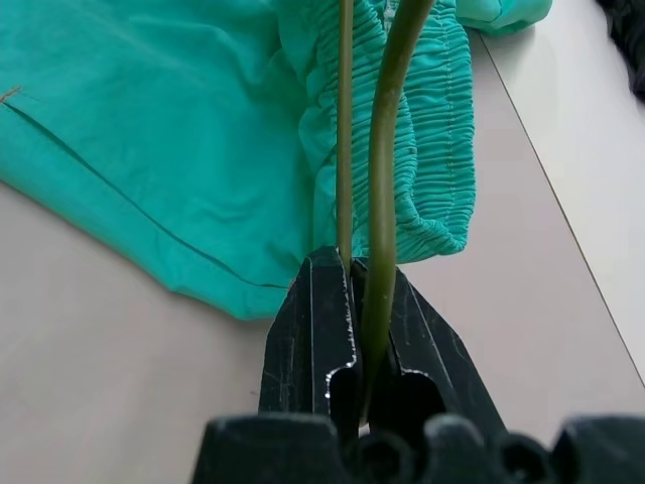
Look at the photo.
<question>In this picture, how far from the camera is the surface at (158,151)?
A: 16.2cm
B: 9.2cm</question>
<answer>A</answer>
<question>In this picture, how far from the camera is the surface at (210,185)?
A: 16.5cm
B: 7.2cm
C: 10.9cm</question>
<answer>A</answer>
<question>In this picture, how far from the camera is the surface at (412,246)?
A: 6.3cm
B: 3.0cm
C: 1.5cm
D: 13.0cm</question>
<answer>D</answer>
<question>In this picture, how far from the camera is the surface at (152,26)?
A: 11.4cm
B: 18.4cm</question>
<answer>B</answer>
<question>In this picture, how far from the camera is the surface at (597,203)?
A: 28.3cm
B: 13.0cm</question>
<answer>A</answer>
